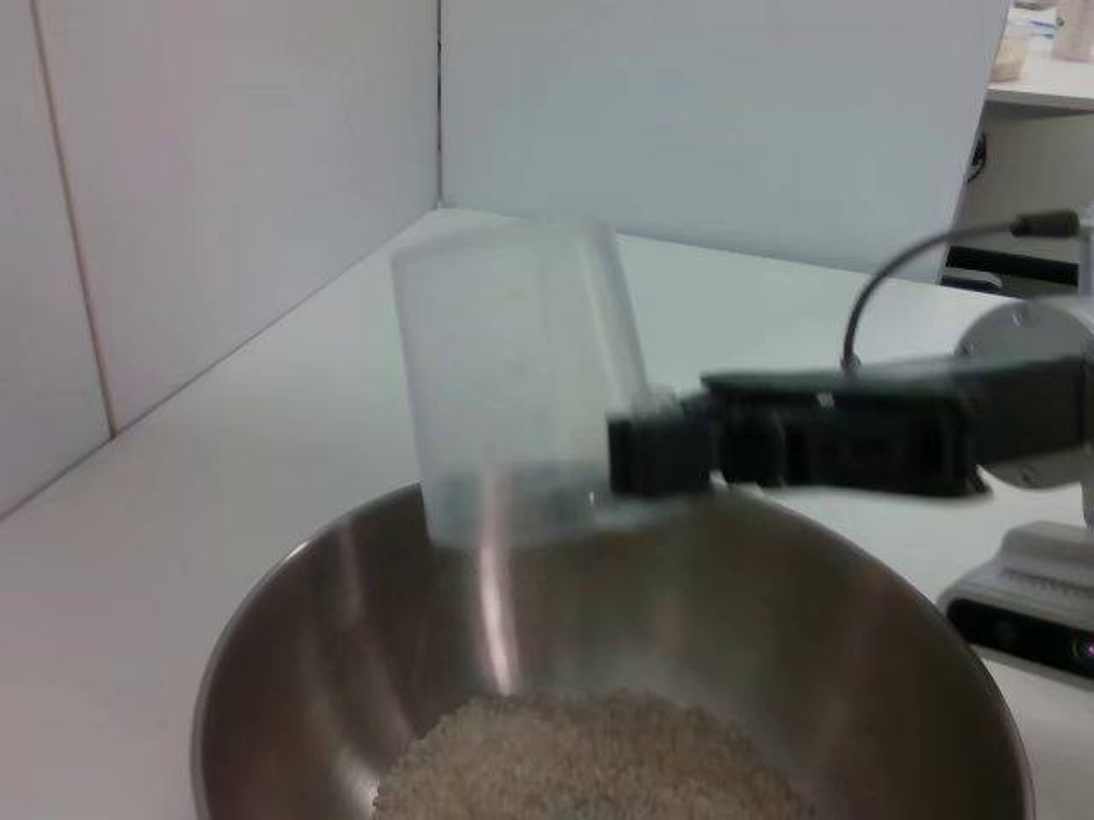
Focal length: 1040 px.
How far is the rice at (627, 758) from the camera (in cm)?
36.3
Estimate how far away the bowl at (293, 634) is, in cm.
30.3
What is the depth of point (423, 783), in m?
0.355
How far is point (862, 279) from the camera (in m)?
0.756
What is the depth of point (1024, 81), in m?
1.443
